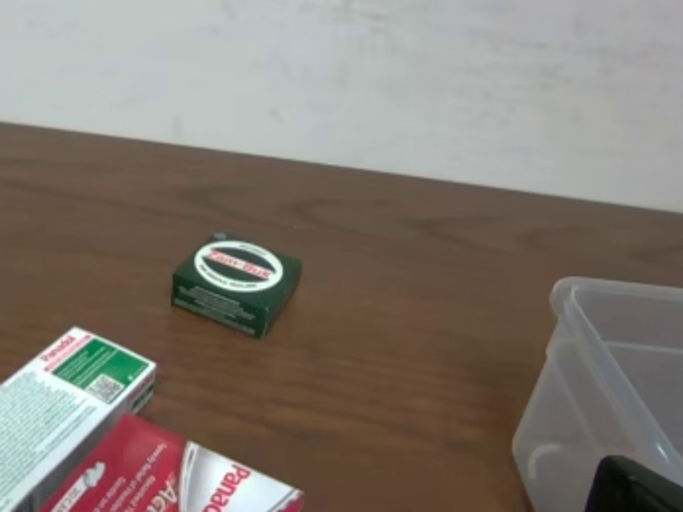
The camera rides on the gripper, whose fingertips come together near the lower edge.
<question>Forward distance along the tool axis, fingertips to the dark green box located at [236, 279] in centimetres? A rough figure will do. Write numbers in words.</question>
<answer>twenty-eight centimetres</answer>
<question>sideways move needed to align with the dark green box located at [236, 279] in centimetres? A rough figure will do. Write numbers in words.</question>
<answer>left: two centimetres</answer>
